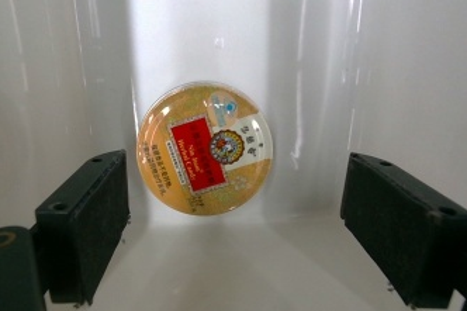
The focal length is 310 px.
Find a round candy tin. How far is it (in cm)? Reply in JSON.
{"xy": [204, 138], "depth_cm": 16.0}
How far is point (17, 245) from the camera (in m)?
0.06
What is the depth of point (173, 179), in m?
0.17
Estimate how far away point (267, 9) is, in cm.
16.3
